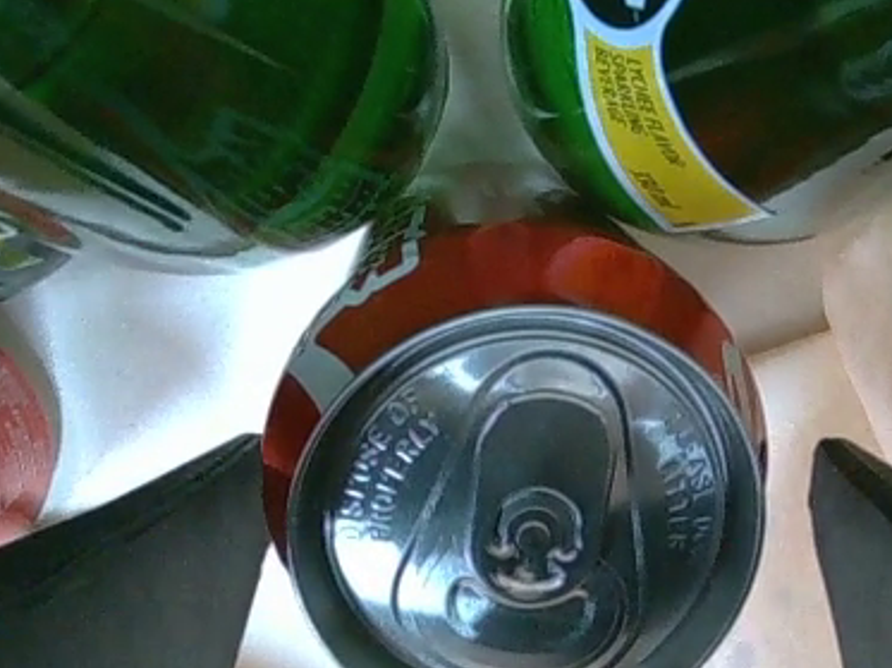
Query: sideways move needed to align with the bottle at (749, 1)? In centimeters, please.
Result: 2.1 cm right, roughly.
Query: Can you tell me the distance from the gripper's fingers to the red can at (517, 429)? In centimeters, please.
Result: It measures 4.9 cm.
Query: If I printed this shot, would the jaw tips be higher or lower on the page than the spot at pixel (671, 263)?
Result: In the shot, the jaw tips appear lower than the spot at pixel (671, 263).
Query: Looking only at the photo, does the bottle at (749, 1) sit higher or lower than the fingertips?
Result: In the photo, the bottle at (749, 1) appears higher than the fingertips.
